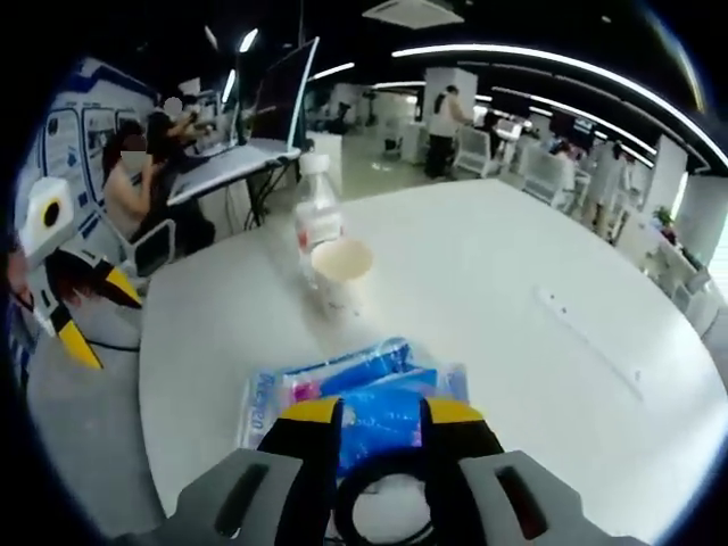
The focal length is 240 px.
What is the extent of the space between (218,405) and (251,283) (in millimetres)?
191

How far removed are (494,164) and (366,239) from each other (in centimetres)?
280.2

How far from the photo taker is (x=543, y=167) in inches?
73.40

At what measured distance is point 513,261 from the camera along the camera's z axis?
1.317ft

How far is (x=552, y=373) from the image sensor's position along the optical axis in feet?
0.73

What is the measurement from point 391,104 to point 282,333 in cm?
456.1

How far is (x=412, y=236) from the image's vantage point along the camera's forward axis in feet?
1.45

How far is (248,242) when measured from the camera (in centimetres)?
41.3

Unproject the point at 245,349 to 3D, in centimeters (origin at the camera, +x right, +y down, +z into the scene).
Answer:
(-15.1, 7.6, 24.3)

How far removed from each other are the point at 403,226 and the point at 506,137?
127.33 inches

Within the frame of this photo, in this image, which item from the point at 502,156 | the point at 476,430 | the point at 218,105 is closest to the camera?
the point at 476,430

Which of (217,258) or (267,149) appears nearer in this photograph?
(217,258)

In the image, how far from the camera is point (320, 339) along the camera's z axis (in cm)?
26.2

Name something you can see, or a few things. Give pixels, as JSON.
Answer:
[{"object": "coil", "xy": [381, 506]}]

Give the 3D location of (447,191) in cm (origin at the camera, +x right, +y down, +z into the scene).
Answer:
(21.6, -27.7, 66.5)

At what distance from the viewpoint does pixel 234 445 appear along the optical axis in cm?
15.9

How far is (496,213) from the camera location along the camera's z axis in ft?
1.88

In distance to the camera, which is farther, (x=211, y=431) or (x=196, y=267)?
(x=196, y=267)
